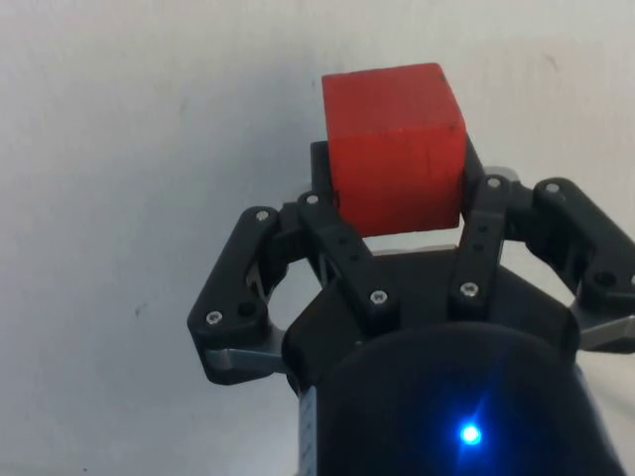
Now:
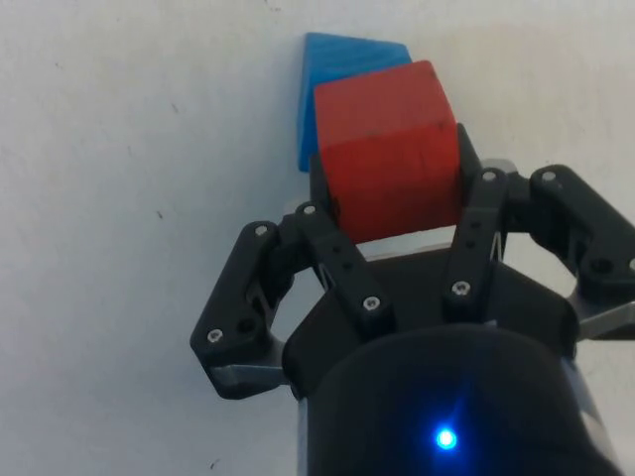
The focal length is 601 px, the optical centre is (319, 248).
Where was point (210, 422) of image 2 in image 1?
[151, 254]
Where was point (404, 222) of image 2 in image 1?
moved
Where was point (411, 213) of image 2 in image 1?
moved
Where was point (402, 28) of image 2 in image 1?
out of view
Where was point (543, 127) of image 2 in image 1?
out of view
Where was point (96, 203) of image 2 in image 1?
out of view
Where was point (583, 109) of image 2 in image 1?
out of view
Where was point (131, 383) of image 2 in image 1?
[71, 191]
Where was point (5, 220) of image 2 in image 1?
out of view
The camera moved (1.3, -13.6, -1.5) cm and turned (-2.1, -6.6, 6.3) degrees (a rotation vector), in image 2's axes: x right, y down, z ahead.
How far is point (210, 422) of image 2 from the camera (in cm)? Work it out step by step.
In image 1: (151, 254)
Lens distortion: small
Without the rotation = (151, 254) rotated by (2.1, 6.6, -6.3) degrees = (224, 246)
Parallax in y = 246 − 422 = -176 px
Pixels from centre = 246 − 248 = -2 px
Depth = (focal length × move down − pixels from centre × move ahead) ÷ parallax = (601 × (-13.6) − (-2) × (-1.5)) ÷ (-176) = (-8173.6 − 3) ÷ (-176) = -8176.6 ÷ (-176) = 46.5 cm
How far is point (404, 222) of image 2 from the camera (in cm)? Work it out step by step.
In image 1: it moved, so can't triangulate
Estimated depth ≈ 21.6 cm
